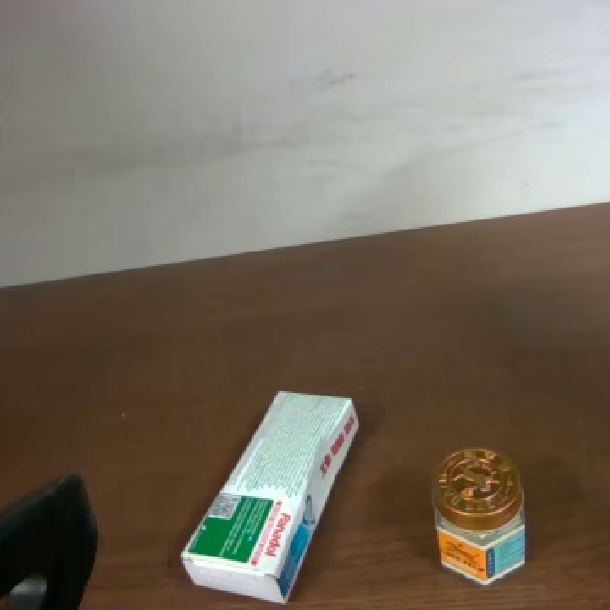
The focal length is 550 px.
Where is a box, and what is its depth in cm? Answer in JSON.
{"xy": [244, 553], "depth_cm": 25.1}
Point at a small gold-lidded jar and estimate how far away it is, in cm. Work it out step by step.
Pixel: (476, 480)
Edges: (435, 518), (523, 514)
Apparent span = √((523 − 435)² + (518 − 514)²) = 88 px
Real span ≈ 3.8 cm
Depth = focal length × real span ÷ apparent span = 550 × 3.8 ÷ 88 = 23.8 cm
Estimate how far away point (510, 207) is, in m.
0.610
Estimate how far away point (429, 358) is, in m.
0.408
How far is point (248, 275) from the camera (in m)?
0.583
